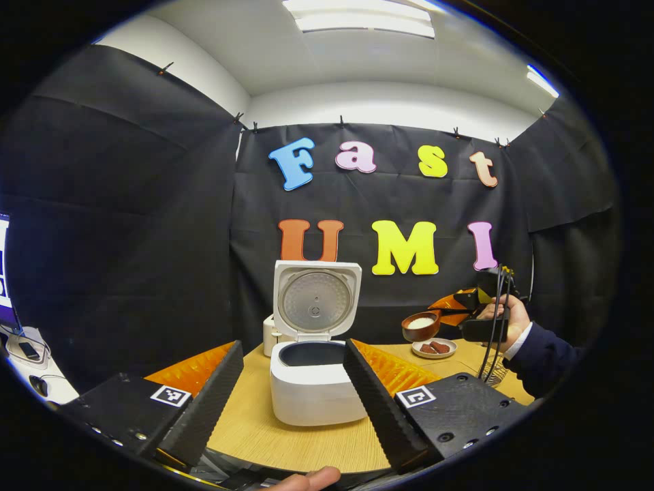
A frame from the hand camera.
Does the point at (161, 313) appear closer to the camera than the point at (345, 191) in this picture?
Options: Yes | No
Yes

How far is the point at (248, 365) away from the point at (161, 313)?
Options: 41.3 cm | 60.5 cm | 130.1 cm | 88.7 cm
41.3 cm

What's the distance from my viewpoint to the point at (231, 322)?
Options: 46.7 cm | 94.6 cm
94.6 cm

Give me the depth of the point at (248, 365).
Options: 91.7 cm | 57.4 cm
57.4 cm

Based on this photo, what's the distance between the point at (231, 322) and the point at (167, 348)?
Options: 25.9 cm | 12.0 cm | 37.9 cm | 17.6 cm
37.9 cm

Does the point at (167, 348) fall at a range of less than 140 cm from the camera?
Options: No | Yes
Yes

